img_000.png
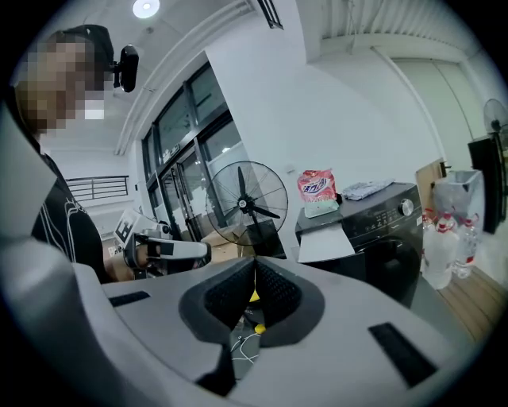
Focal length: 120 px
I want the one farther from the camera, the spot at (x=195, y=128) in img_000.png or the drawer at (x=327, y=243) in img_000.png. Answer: the spot at (x=195, y=128) in img_000.png
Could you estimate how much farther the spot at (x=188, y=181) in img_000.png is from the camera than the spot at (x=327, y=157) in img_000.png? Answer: 1.36 m
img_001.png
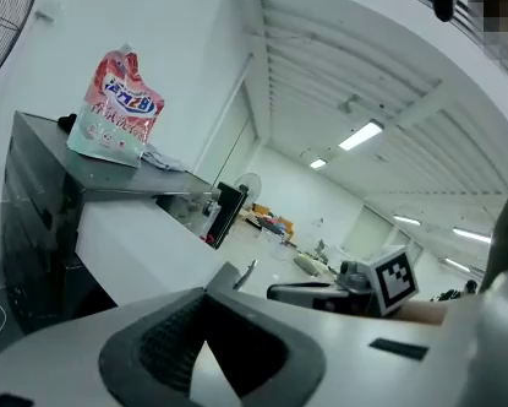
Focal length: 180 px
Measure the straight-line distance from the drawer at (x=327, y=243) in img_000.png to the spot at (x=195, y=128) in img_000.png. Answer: 2.75 m
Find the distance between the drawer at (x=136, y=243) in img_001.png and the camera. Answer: 0.20 m
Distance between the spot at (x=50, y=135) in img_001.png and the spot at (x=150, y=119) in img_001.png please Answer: 0.23 m
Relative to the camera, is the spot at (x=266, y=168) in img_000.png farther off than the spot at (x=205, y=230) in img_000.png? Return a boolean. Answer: false
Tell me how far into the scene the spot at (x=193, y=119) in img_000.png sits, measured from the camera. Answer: 2.16 m
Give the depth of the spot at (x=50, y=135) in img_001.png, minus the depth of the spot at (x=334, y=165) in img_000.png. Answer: -0.80 m
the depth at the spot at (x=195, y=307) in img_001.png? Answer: 0.09 m
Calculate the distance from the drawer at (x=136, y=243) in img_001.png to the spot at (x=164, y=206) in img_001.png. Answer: 0.17 m
